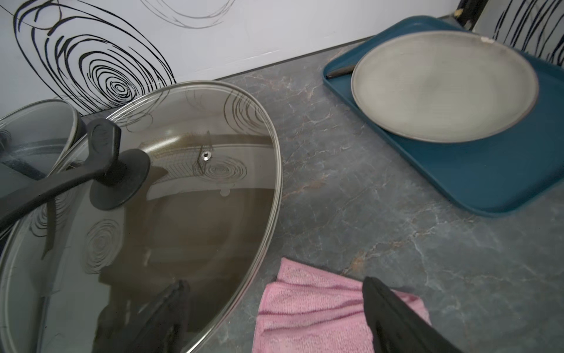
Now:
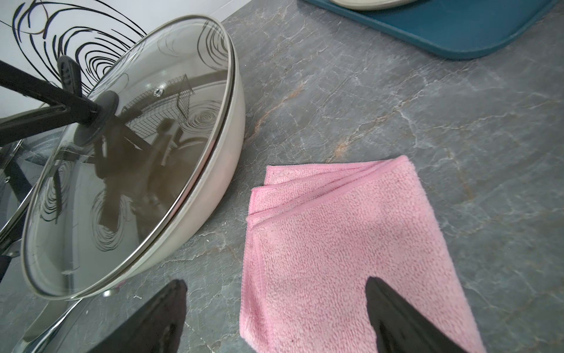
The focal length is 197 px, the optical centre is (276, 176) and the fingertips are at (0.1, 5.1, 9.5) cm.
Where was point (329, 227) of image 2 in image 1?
out of view
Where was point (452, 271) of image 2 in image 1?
out of view
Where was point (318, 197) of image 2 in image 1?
[336, 320]
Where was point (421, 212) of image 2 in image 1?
out of view
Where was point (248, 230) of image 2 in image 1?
[258, 332]
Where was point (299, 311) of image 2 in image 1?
out of view
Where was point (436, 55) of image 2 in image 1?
[447, 197]
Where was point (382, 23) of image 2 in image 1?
[403, 150]
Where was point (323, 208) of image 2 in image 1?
[341, 332]
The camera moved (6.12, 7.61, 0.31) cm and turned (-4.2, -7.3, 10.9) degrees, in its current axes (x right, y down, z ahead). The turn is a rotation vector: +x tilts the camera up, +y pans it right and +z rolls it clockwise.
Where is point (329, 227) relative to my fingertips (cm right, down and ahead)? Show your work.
Match in image 1: out of view, so can't triangulate
Depth ≈ 16.7 cm
Right of the camera ≈ 4.5 cm
Down from the camera ≈ 4.1 cm
Offset = (right, down, depth) - fingertips = (4.5, 4.1, 16.7) - (0.1, 5.1, 9.5) = (4.4, -1.0, 7.2) cm
Between the fingers? no
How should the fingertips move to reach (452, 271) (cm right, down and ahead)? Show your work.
Match in image 1: out of view, so can't triangulate
Depth ≈ 12.5 cm
Right of the camera ≈ 11.2 cm
Down from the camera ≈ 5.6 cm
Offset = (right, down, depth) - fingertips = (11.2, 5.6, 12.5) - (0.1, 5.1, 9.5) = (11.1, 0.5, 3.0) cm
Between the fingers? no
